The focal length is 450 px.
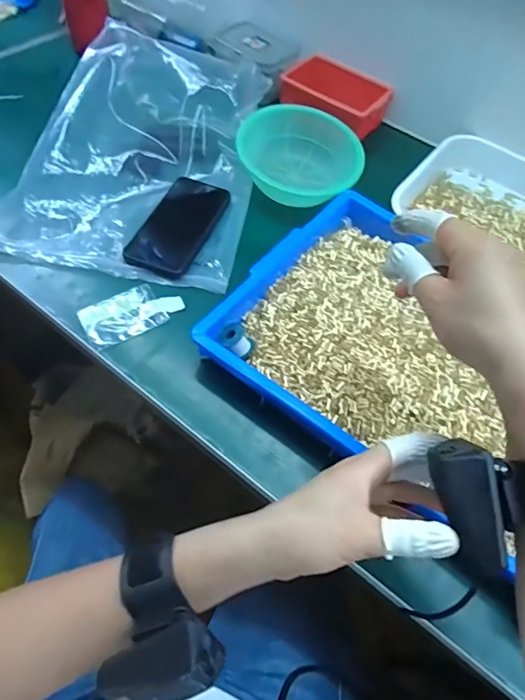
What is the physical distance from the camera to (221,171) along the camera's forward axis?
2.000 feet

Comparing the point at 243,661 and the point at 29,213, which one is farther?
the point at 29,213

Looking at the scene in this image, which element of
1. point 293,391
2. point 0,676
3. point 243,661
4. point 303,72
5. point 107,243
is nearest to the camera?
point 0,676

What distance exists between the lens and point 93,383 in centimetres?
102.9

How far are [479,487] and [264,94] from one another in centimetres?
61.1

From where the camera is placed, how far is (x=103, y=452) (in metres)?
1.018

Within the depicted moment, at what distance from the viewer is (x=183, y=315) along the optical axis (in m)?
0.487

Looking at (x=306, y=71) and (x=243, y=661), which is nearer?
(x=243, y=661)

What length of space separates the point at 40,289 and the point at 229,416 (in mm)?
255

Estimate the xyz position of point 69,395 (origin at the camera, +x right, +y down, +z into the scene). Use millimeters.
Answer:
(-450, 105, 1037)

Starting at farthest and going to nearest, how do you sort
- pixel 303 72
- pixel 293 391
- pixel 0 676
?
pixel 303 72, pixel 293 391, pixel 0 676

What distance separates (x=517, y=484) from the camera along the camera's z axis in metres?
0.247

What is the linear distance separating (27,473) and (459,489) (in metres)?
0.961

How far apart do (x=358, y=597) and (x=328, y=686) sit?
0.114 m

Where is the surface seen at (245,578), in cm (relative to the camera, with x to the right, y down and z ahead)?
(-1.0, 13.8, 26.9)

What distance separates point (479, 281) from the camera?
0.255 metres

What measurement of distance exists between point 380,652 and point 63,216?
64.9 centimetres

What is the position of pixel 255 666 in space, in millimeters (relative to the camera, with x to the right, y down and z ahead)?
(-7, 333, 467)

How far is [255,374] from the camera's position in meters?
0.418

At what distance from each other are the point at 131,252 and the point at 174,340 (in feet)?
0.417

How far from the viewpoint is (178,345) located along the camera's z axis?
1.539 feet

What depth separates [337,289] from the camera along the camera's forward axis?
19.76 inches

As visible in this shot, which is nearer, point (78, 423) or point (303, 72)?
point (303, 72)
